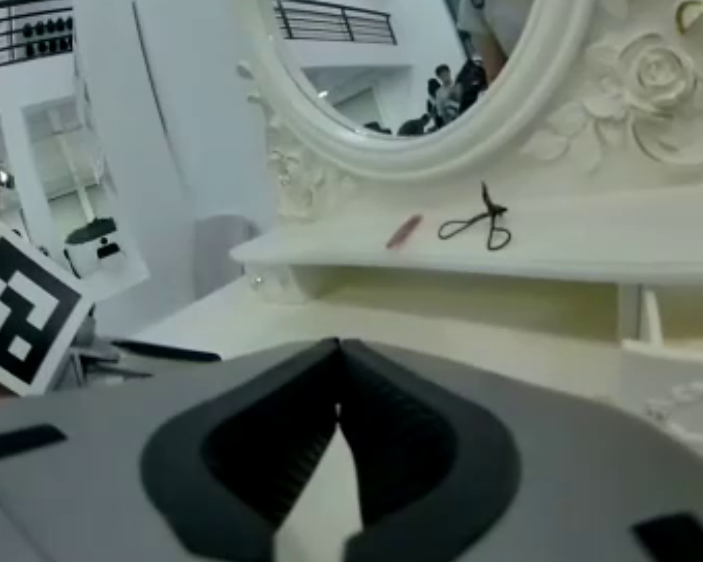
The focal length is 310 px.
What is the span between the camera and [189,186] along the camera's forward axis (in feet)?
3.353

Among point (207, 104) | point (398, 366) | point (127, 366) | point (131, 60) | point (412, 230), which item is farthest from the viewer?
point (131, 60)

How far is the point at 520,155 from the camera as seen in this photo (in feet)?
0.883

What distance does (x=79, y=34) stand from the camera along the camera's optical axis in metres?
0.667

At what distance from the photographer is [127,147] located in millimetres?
892

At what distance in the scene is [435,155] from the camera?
12.44 inches

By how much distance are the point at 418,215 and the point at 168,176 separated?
1028 mm

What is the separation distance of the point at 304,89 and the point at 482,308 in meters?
0.405

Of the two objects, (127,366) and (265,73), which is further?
(265,73)

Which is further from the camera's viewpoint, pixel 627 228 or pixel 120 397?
pixel 627 228

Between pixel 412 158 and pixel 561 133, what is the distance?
0.533ft

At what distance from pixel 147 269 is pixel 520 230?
3.808 ft

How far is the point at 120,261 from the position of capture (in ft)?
6.153

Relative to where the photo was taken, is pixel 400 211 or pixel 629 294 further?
pixel 400 211

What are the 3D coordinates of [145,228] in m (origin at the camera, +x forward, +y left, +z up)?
(0.989, 0.733, 0.151)

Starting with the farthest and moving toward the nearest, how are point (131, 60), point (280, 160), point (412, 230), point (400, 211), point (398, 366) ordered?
point (131, 60), point (280, 160), point (400, 211), point (412, 230), point (398, 366)

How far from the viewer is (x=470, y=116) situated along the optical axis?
26.9 centimetres

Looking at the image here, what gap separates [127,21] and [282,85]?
1051mm

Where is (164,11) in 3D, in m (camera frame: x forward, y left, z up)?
(0.633, 0.599, 0.789)

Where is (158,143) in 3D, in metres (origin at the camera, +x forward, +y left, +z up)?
(0.957, 0.722, 0.466)

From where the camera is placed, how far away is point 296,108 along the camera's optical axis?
0.416 meters

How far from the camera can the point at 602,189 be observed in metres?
0.235

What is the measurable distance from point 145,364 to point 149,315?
1062mm
